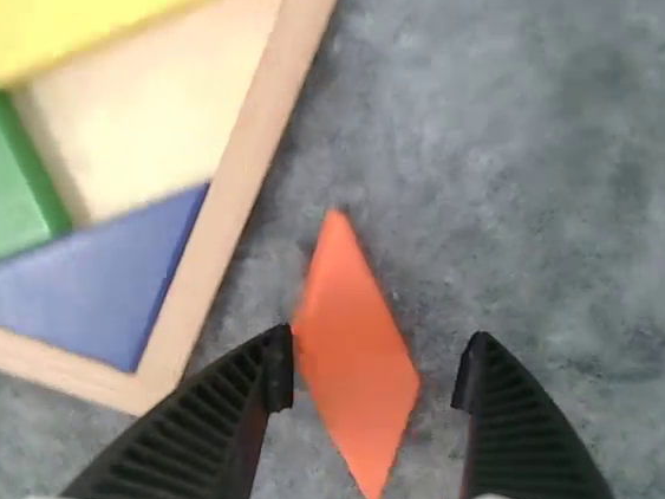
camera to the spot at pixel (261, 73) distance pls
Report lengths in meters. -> It's about 0.115 m away.
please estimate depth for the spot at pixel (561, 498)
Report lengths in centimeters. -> 8.1 cm.
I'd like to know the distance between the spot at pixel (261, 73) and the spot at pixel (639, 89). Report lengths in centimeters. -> Straight line: 9.0 cm.
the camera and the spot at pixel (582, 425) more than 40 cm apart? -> no
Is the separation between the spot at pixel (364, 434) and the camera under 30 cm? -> yes
